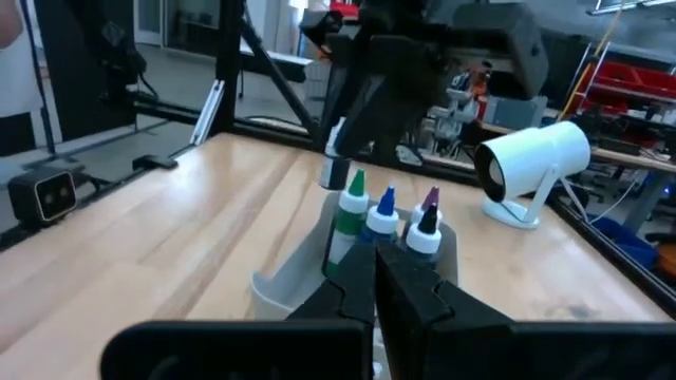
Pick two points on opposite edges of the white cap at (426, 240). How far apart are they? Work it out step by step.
Real size ≈ 2.7 cm
Edges: (407, 234), (439, 244)
Size in pixels = √((439 − 407)² + (244 − 234)²) = 34 px
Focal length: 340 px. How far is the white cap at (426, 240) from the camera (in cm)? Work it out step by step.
Depth = focal length × real size ÷ size in pixels = 340 × 2.7 ÷ 34 = 27.0 cm
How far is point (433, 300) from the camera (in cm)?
6.6
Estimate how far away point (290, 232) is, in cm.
43.1
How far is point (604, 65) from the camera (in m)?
3.618
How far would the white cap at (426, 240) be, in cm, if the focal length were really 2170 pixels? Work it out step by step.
Depth = focal length × real size ÷ size in pixels = 2170 × 2.7 ÷ 34 = 172.3 cm
